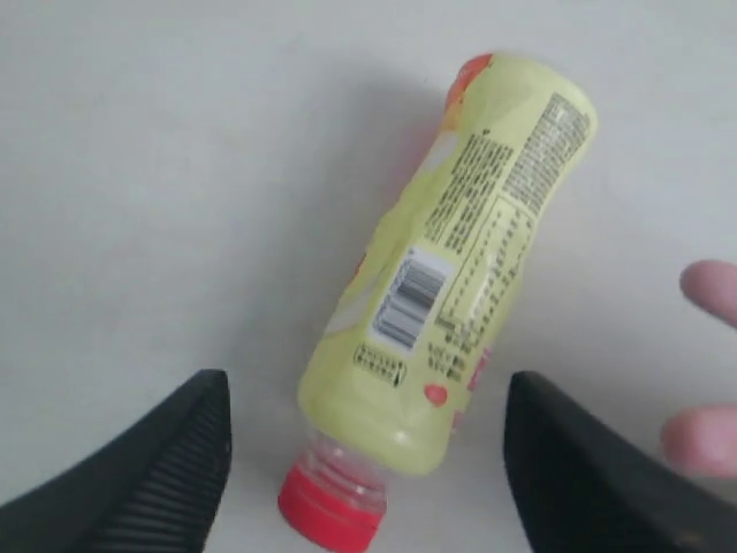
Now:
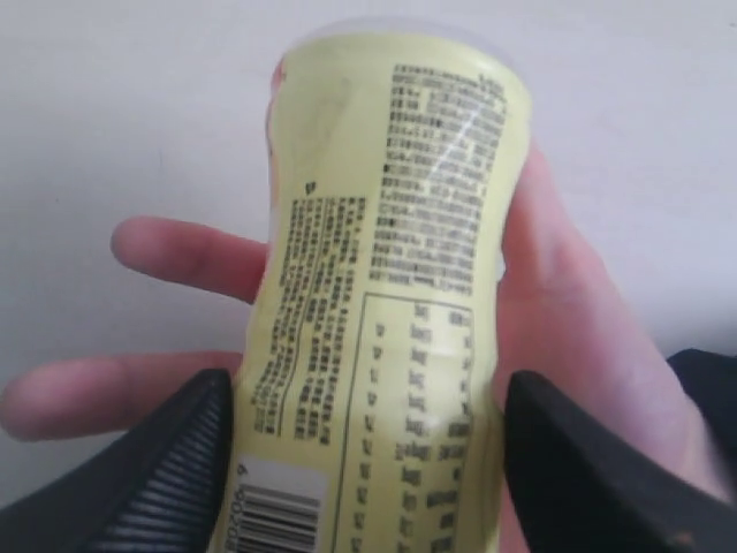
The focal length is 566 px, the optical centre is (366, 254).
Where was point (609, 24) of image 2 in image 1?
out of view
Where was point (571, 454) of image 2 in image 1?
on the gripper
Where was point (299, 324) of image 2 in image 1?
moved
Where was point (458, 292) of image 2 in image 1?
moved
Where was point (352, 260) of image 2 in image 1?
moved
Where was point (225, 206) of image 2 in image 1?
[657, 222]
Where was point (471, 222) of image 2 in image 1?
moved
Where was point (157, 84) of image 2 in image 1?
[606, 106]
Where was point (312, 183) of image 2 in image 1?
moved
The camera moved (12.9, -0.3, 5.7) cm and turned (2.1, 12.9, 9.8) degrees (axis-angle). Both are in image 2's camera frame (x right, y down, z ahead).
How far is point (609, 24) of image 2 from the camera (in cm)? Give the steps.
Match in image 1: out of view, so can't triangulate
Depth by eye ≈ 27.9 cm
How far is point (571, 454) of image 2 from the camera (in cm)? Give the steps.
Match in image 1: it moves with the camera, so can't triangulate
Depth by eye ≈ 8.7 cm
